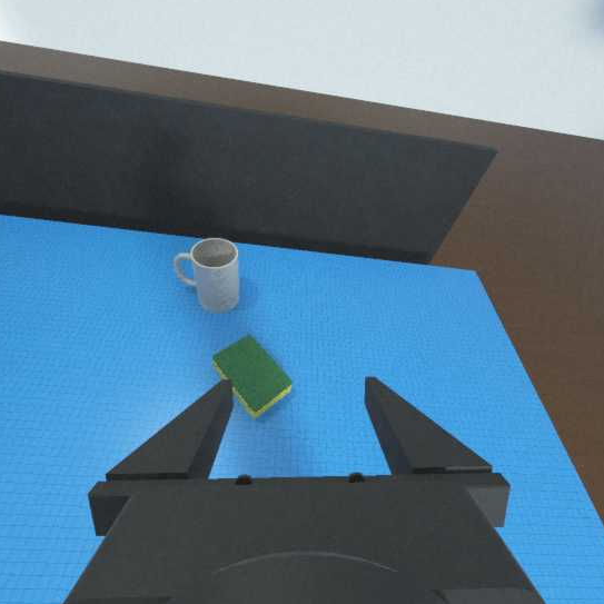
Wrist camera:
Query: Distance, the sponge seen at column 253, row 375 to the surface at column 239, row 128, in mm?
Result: 543 millimeters
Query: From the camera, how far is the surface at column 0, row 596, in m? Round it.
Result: 0.29 meters
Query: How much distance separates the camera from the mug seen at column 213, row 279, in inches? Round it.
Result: 19 inches
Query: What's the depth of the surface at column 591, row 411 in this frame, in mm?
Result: 1441 millimeters
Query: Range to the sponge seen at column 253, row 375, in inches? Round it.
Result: 17 inches
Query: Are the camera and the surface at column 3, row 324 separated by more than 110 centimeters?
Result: no
